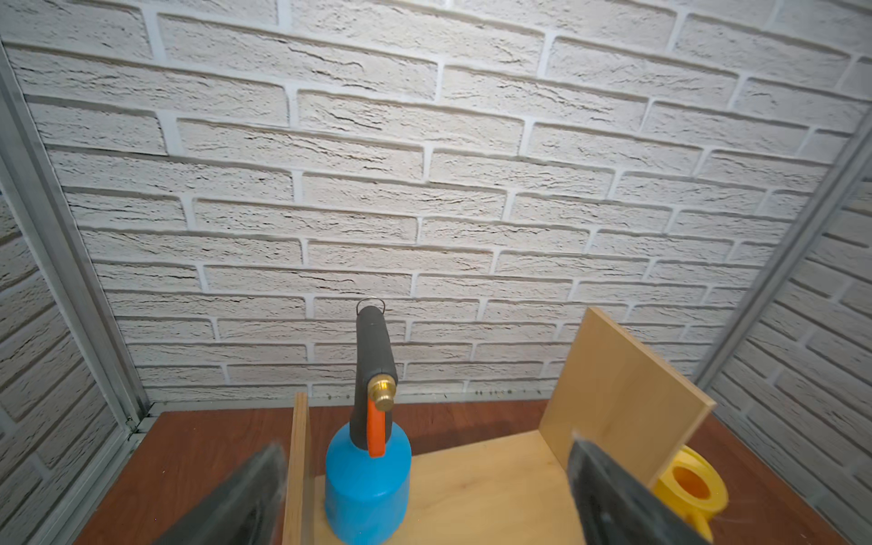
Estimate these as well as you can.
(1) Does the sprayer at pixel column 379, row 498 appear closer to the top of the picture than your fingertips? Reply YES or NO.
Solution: NO
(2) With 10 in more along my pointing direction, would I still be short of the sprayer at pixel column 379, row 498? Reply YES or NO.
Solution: NO
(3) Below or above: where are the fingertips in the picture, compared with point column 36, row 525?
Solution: above
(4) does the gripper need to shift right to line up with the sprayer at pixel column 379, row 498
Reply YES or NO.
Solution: NO
